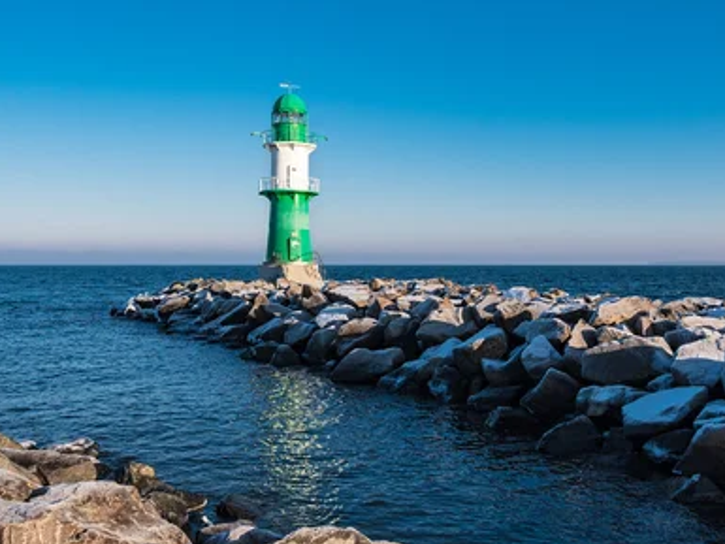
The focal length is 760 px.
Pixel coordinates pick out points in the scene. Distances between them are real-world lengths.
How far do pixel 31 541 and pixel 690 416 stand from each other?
9.20m

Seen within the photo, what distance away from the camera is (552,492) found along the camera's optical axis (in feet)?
33.3

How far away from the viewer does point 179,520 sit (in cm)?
907

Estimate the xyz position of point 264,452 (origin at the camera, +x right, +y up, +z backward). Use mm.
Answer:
(-1611, -2997, -12659)

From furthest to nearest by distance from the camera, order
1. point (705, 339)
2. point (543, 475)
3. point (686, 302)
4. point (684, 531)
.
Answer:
1. point (686, 302)
2. point (705, 339)
3. point (543, 475)
4. point (684, 531)

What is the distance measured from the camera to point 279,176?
36331 millimetres

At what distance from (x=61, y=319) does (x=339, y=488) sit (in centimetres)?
3288

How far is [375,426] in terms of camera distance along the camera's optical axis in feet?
47.0

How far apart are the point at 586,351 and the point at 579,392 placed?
0.84m

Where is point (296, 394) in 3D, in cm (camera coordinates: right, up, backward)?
(-152, -285, -1775)

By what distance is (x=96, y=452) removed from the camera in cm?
1248

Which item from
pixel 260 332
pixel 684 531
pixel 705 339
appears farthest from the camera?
pixel 260 332

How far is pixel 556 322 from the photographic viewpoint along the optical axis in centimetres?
1527

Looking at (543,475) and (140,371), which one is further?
(140,371)

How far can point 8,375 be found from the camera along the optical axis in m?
21.2

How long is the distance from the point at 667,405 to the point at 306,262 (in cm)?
2735

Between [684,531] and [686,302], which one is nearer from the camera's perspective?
[684,531]

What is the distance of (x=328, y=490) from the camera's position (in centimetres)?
1057

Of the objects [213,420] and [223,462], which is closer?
[223,462]

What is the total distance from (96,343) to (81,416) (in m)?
13.4

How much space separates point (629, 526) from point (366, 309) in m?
15.3

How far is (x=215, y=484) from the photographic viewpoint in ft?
36.0

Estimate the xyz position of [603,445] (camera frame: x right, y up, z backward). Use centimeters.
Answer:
(385, -277, -1187)
